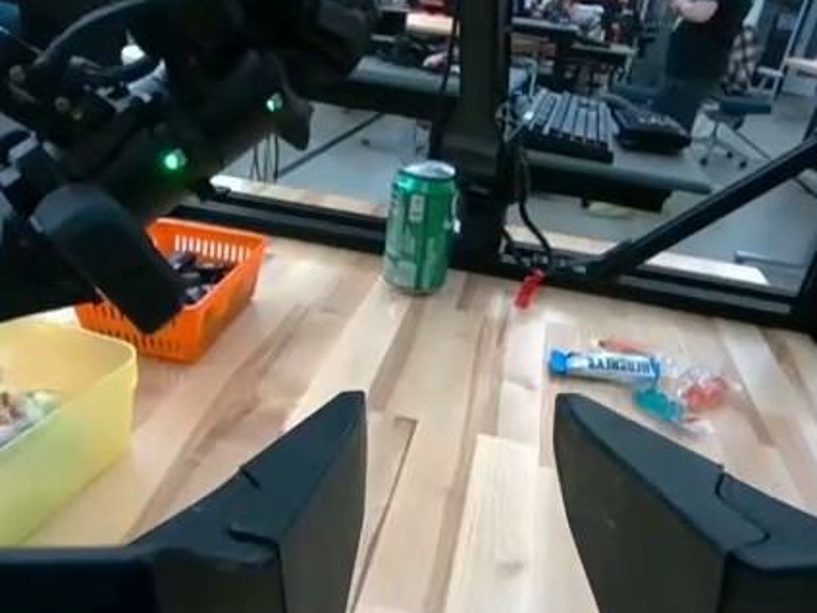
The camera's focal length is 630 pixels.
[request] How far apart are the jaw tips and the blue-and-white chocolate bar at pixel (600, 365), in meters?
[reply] 0.442 meters.
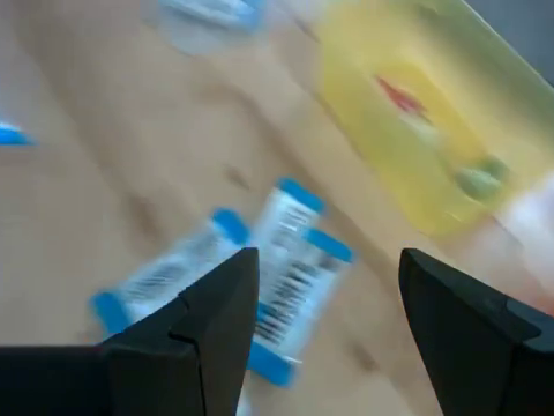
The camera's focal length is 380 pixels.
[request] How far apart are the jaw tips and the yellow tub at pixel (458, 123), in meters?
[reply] 0.264 meters.
